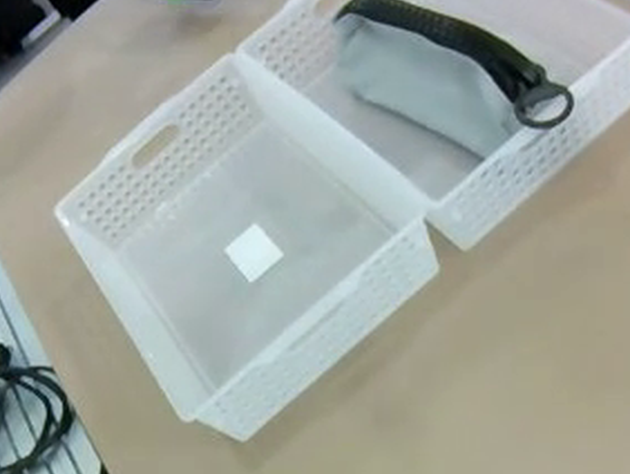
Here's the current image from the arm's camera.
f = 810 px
Does the surface at (447,202) appear deeper in the image than the surface at (97,124)? True or false? Answer: false
the surface at (546,244) further from lens than the surface at (546,441)
True or false? Answer: true
Between the surface at (546,244) and the surface at (588,457), what's the distance? Reply in plain English. Answer: That's roughly 16.0 centimetres.
how far away is the surface at (161,374) from the camera in this shot
Reply in plain English. Answer: Close to 54.8 centimetres.
From the camera, how far is the surface at (588,457)? Reply in plain English. Answer: Close to 46.3 centimetres.
Straight-line distance, the surface at (161,374) to the surface at (546,441)? Reply in plain English. Answer: About 26.1 centimetres apart.
please estimate depth for the surface at (503,392)
Reply in plain English. Answer: Around 51.2 centimetres.
